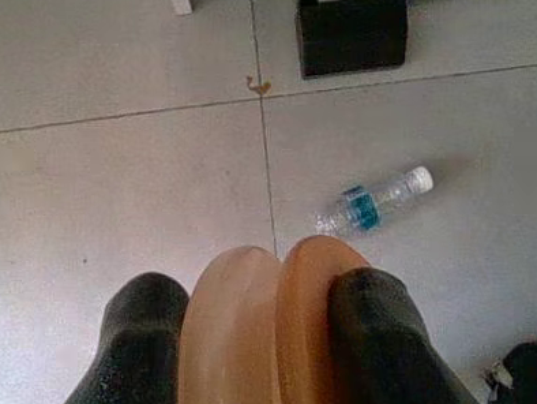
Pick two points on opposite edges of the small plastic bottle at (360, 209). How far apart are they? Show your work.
Actual span ≈ 13.1 cm
Edge pixels: (316, 223), (432, 187)
Span in the image = √((432 - 316)² + (223 - 187)²) = 121 px
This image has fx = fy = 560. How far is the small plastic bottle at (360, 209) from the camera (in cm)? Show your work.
Distance = focal length · actual span / span in the image = 560 · 13.1 / 121 = 60.6 cm
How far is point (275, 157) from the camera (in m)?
0.634
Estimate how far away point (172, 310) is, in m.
0.084
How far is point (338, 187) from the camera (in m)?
0.631
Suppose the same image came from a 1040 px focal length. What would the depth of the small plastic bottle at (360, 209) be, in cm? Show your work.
Distance = focal length · actual span / span in the image = 1040 · 13.1 / 121 = 112.6 cm
